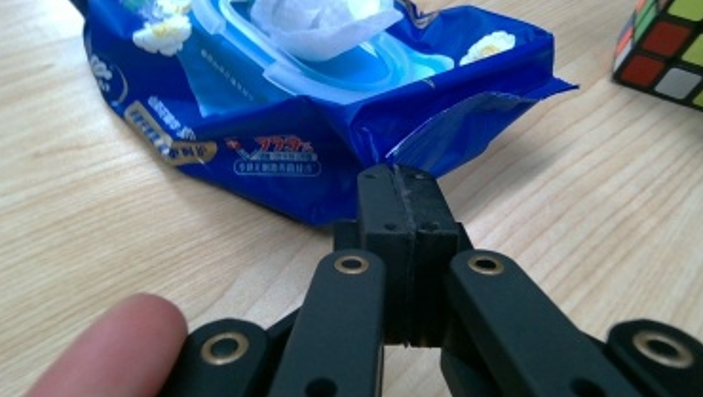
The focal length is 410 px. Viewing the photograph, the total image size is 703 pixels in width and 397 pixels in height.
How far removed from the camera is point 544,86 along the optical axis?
16.0cm

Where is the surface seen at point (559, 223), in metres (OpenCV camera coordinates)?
(0.081, 0.010, 0.160)

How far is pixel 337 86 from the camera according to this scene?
0.488 ft

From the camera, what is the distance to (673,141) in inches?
7.68

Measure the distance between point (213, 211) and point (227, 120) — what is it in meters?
0.03

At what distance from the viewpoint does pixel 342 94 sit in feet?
0.47

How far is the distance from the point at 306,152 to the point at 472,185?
0.07 m

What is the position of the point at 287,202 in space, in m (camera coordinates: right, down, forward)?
(-0.022, 0.001, 0.144)

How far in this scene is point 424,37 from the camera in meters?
0.19

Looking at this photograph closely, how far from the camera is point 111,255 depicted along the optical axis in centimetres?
13.7

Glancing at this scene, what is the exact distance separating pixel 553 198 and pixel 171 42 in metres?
0.16

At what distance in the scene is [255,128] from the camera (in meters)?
0.14

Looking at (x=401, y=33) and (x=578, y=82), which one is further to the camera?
(x=578, y=82)

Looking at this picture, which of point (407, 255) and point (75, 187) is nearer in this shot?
point (407, 255)

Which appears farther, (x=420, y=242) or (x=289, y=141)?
(x=289, y=141)

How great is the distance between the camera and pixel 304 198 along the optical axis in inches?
5.47

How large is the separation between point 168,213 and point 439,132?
0.10 metres

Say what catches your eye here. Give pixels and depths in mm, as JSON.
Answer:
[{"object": "cube", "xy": [690, 31], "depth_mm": 189}]
